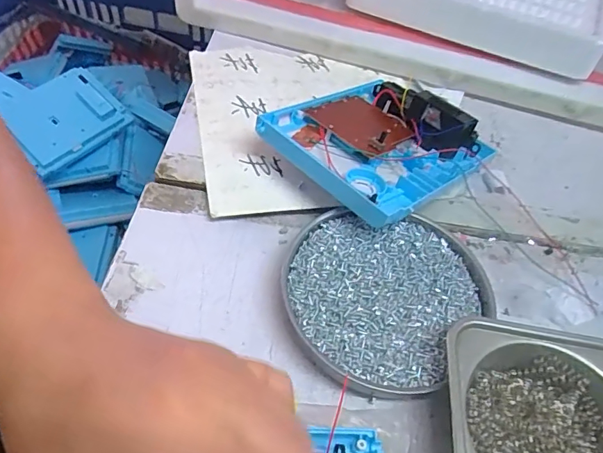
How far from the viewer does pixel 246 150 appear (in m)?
0.402

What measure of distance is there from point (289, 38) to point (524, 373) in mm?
380

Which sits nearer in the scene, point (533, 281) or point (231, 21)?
point (533, 281)

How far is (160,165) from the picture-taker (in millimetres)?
382

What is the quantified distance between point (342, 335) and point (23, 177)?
0.211 meters

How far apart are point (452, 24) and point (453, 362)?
13.57 inches

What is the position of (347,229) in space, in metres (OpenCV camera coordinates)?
(0.032, 0.002, 0.347)

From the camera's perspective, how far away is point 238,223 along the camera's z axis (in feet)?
1.205

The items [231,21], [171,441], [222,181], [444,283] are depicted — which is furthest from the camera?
[231,21]

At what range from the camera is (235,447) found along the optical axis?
15.8cm

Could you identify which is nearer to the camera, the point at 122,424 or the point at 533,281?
the point at 122,424

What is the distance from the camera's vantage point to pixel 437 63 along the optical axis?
1.578 ft

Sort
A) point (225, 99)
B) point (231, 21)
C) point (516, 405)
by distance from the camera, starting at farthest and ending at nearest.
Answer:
1. point (231, 21)
2. point (225, 99)
3. point (516, 405)

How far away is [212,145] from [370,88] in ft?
0.523

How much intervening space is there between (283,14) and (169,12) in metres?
0.675

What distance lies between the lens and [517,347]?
11.73 inches

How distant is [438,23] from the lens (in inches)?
18.92

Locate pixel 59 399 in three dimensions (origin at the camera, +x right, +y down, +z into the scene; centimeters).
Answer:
(-8.3, 5.9, 16.1)

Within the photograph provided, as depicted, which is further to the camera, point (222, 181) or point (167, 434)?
point (222, 181)

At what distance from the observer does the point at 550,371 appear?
29.3 cm

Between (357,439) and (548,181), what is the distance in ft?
0.974

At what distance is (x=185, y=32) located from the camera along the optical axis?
3.576 ft

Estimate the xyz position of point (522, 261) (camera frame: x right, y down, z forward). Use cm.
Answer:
(16.9, 2.7, 37.6)
